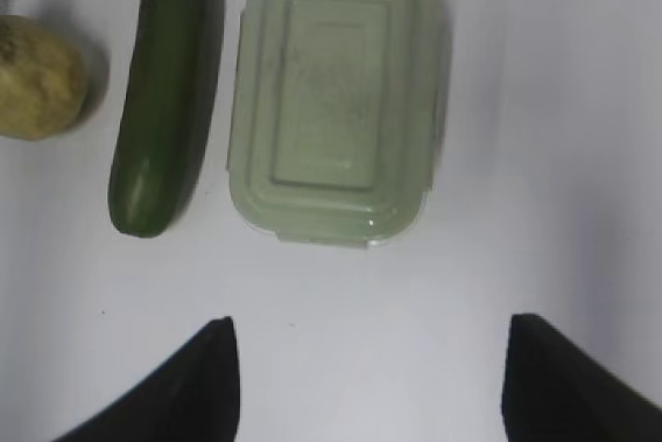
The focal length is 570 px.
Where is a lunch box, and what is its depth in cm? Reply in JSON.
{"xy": [337, 106], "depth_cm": 28.1}
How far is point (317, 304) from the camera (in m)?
0.34
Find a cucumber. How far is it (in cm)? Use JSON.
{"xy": [164, 99], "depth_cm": 31.3}
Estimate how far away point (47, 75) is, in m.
0.32
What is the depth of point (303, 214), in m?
0.28
